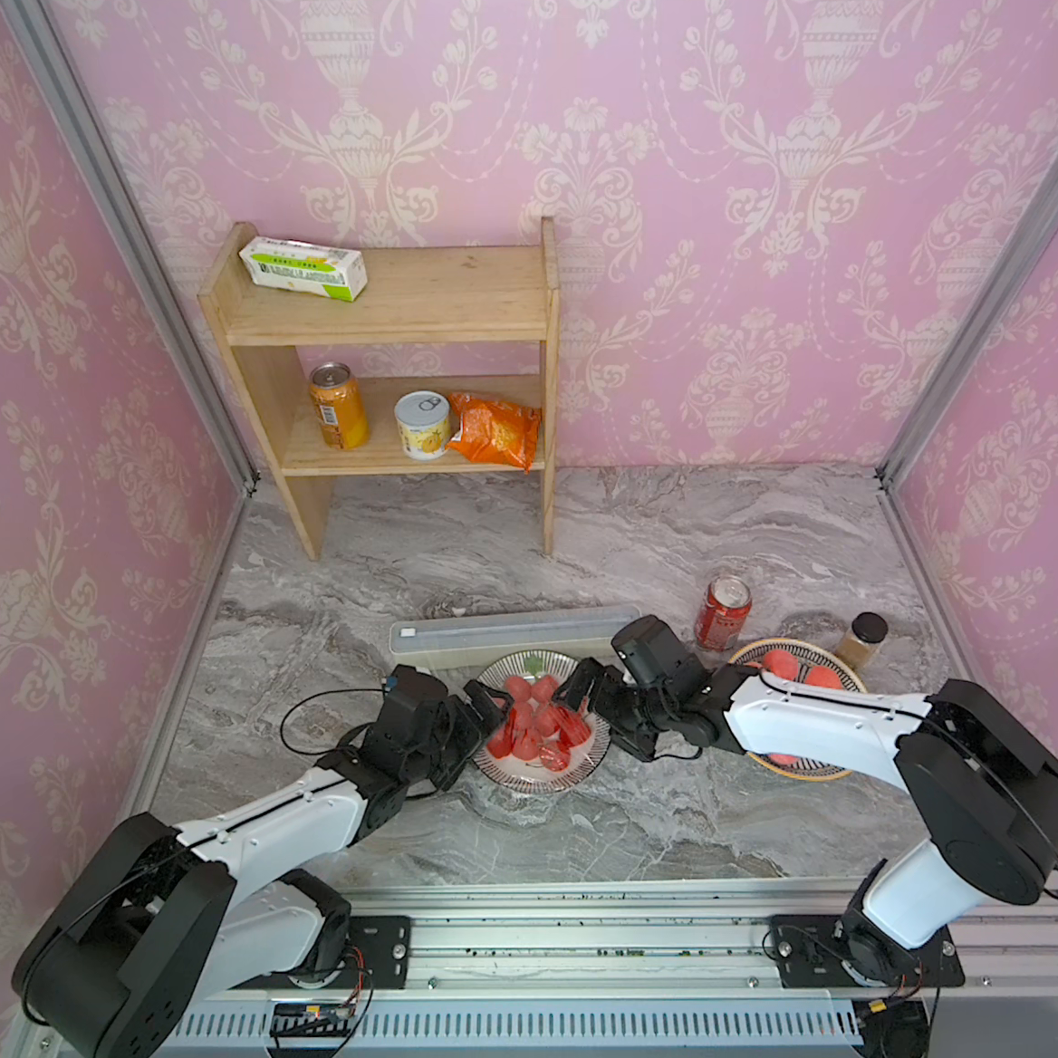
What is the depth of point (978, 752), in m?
0.51
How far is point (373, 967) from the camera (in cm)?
74.4
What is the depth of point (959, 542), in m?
1.08
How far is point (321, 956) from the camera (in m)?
0.66
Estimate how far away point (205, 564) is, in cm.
114.2
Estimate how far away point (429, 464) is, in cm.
94.3
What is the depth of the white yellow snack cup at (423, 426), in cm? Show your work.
Actual size ≈ 10.3 cm
Endpoints: (423, 389), (423, 462)
Apparent size = 462 - 389 = 73 px
Focal length ≈ 670 px
Distance from the camera = focal length · actual size / apparent size = 670 · 10.3 / 73 = 94.5 cm
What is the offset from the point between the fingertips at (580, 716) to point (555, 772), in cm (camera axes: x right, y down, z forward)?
-3.4, 6.0, -3.8
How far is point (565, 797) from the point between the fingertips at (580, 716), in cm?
10.2
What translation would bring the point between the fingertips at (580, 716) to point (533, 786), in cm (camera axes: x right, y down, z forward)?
-6.2, 7.5, -4.6
